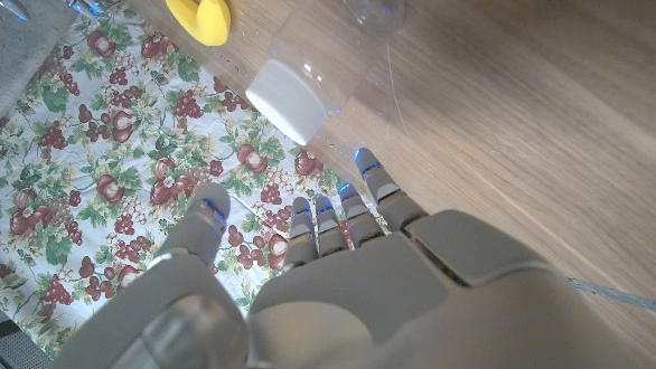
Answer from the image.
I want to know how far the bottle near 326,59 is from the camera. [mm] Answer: about 113 mm
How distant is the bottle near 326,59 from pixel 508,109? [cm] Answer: about 9.8 cm
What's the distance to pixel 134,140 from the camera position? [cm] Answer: about 73.7 cm
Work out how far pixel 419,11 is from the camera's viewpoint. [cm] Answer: about 12.2 cm
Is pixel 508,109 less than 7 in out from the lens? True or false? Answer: true
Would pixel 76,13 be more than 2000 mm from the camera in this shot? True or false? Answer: false
